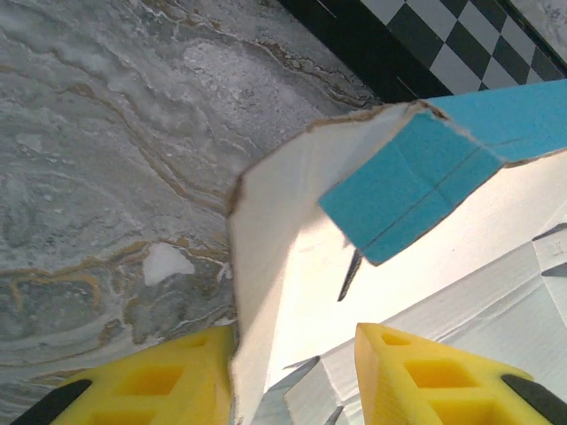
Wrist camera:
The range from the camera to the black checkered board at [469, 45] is 10.3 inches.
